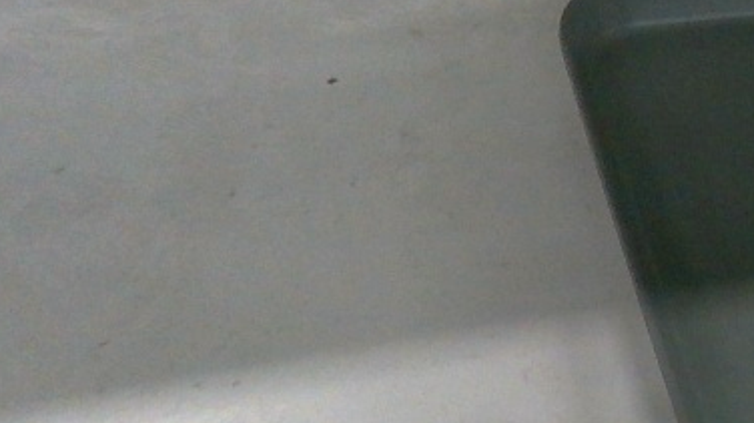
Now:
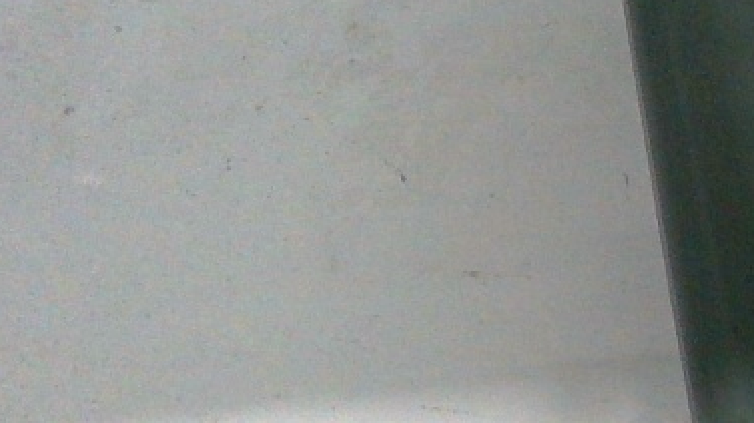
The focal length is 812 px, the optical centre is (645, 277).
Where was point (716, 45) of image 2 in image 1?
[644, 155]
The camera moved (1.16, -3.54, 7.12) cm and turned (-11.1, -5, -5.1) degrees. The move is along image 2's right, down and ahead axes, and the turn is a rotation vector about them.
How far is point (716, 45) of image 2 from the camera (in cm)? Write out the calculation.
Match in image 1: (644, 155)
Lens distortion: small
Corrected for the turn = (644, 155) rotated by (11.1, 5, 5.1) degrees = (736, -10)
Parallax in y = -10 - 45 = -55 px
Pixels from centre = -10 - 277 = -287 px
Depth = (focal length * move down - pixels from centre * move ahead) / parallax = (812 * (-3.54) - (-287) * 7.12) / (-55) = (-2874.48 - (-2043.44)) / (-55) = -831.04 / (-55) = 15.1 cm
